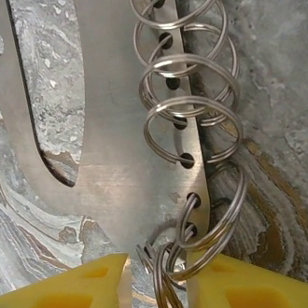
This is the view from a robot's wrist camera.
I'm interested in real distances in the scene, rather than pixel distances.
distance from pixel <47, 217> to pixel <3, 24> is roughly 70 mm
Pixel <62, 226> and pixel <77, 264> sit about 14 mm from each other.
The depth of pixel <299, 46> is 74 mm.
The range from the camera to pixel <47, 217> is 135 mm.
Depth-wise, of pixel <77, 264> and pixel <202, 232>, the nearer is pixel <202, 232>.
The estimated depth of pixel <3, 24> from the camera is 124 mm.
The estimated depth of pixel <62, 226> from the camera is 131 mm.
